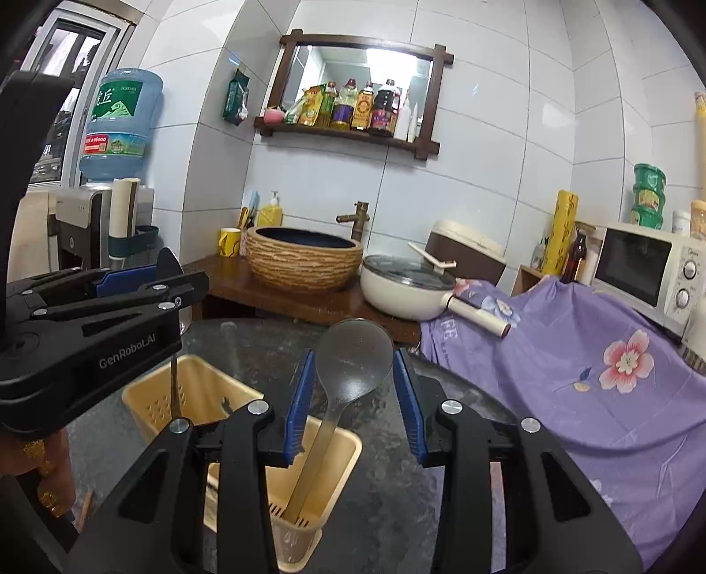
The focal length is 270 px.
- In this picture, how far from the camera is the surface at <334, 153>, in inches? Leave out the unit.
= 40.9
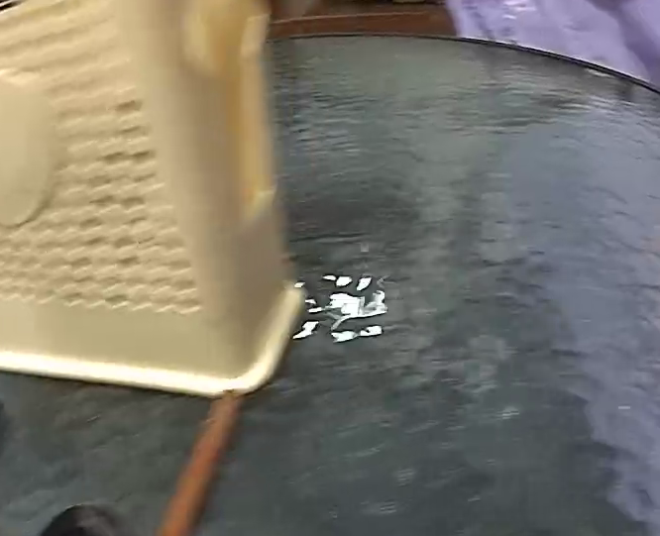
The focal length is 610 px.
- In this picture, how far from the camera is the surface at <232, 327>, in inches? Leave out the unit.
= 7.5
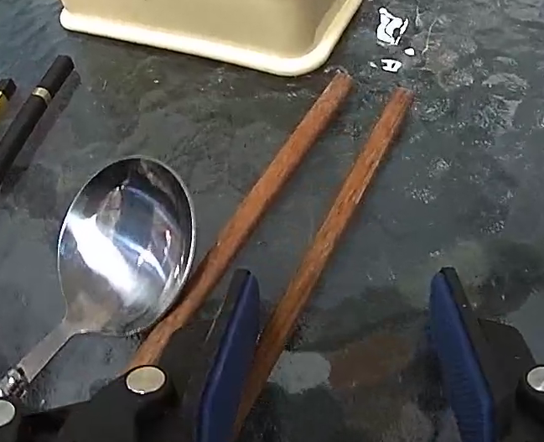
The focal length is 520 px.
- In this picture, how far from the camera is the surface at <271, 414>, in inches? Leave out the unit.
= 4.9
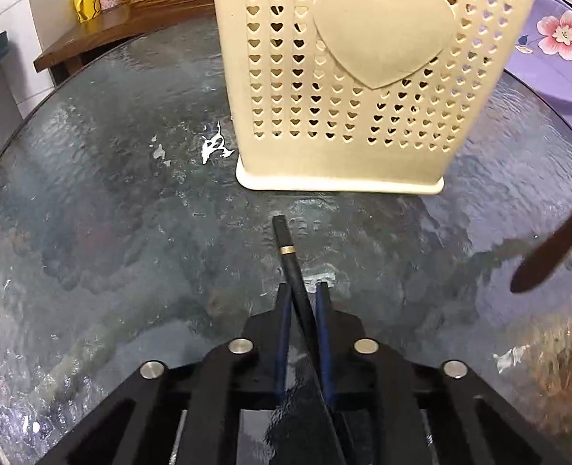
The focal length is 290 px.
- In this picture, how far from the camera is the surface at <309, 303>, in inches? Leave out the unit.
= 5.0
